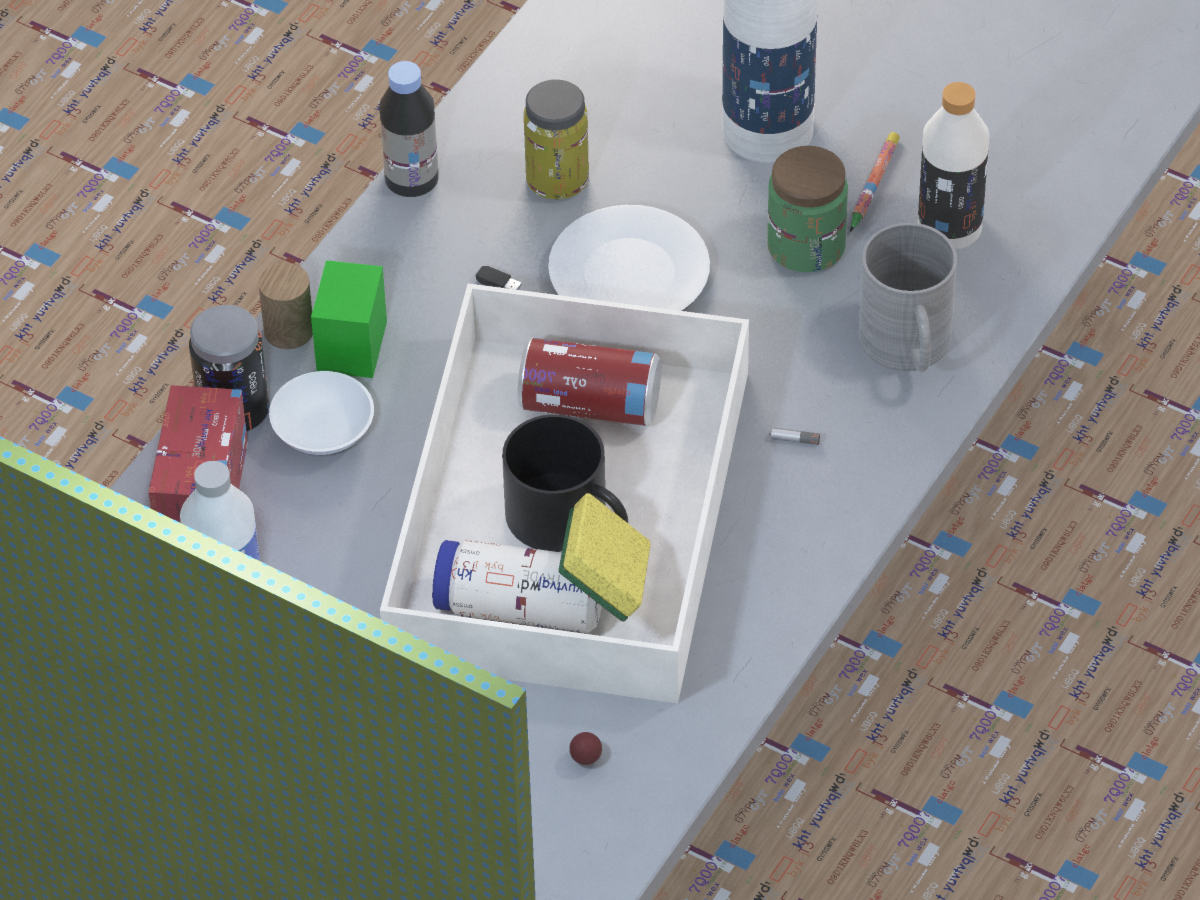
What's the as-the-crow-flies distance from the spot at pixel [625, 683] to the jar @ [510, 586] in cm? Round it. 13
Give the 3D distance separating the sponge @ [605, 557] and the ball @ [585, 748]. Report lengths in cm. Round it. 17
Depth to the sponge @ [605, 557], please. Report lengths in cm. Round it. 382
700 cm: is the jar @ [510, 586] farther than that from the camera? Reply YES or NO. NO
From this vantage point, how far off is the ball @ [585, 748] in cm? Round it. 379
